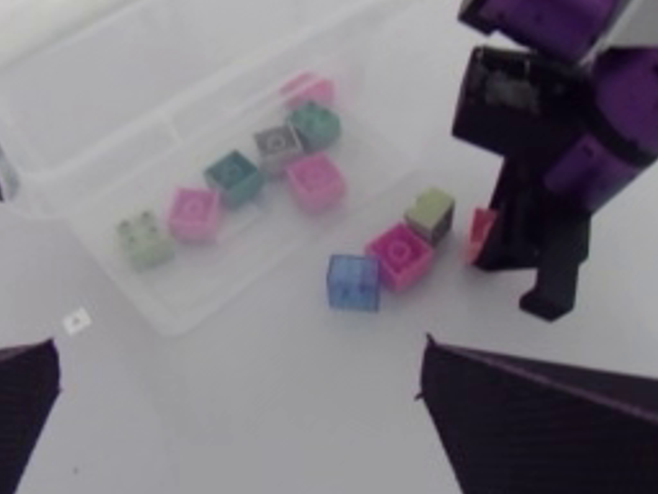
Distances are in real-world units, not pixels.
Operator: What is the Euclidean distance between the point at (358, 37) and the point at (548, 75)?
Robot: 9.3 centimetres.
Operator: Camera distance of the point at (600, 279)?
Robot: 36.7 centimetres.
Operator: Compute the depth of the point at (358, 37) in camera coordinates.
Robot: 26.4 centimetres.
Operator: Looking from the camera, how much further away is the point at (636, 248) than the point at (548, 75)?
Robot: 12.4 centimetres.
